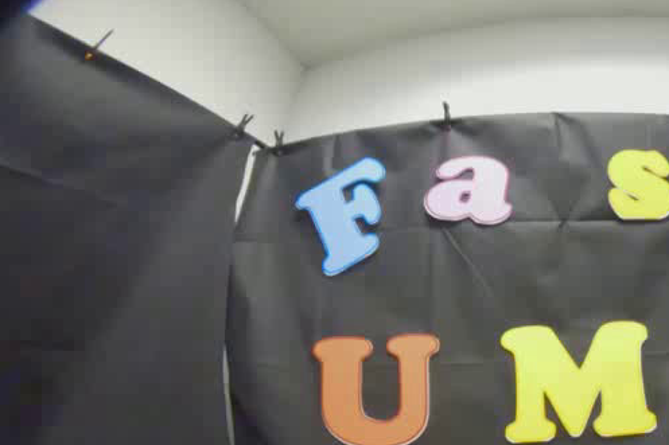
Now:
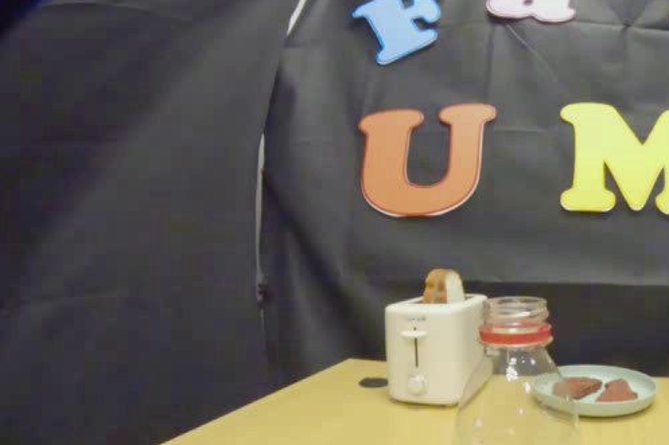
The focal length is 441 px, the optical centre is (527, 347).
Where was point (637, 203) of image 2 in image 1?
[576, 430]
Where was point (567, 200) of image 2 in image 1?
[511, 434]
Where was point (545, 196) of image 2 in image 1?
[491, 430]
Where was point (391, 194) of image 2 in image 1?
[350, 426]
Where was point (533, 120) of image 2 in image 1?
[475, 349]
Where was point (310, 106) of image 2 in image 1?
[265, 322]
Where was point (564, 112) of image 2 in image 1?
[504, 339]
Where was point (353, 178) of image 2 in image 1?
[314, 406]
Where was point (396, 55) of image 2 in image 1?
[341, 266]
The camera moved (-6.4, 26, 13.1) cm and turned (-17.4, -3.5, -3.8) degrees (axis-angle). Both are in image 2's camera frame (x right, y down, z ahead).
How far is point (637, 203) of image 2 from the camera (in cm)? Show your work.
Match in image 1: (576, 430)
Lens distortion: too large to triangulate
Estimated depth ≈ 84.7 cm
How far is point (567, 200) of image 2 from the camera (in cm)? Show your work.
Match in image 1: (511, 434)
Lens distortion: too large to triangulate
Estimated depth ≈ 85.3 cm
